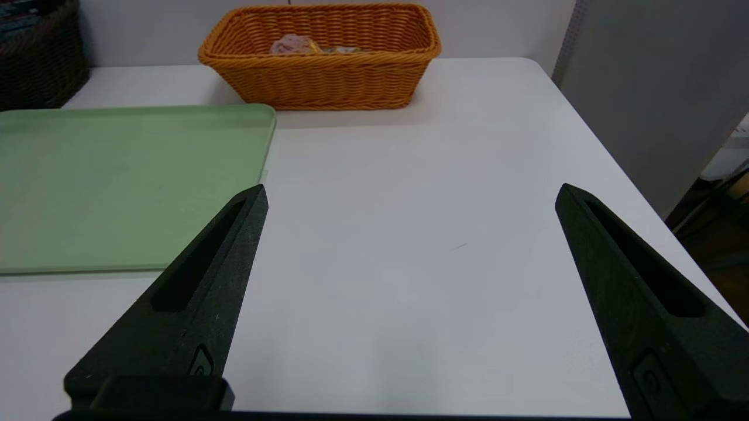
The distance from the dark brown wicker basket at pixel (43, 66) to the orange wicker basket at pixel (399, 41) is 47.8 centimetres.
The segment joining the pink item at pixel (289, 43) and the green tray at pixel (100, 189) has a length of 27.1 centimetres.
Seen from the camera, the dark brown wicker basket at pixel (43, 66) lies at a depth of 48.4 centimetres.
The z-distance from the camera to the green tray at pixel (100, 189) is 39.3 centimetres.
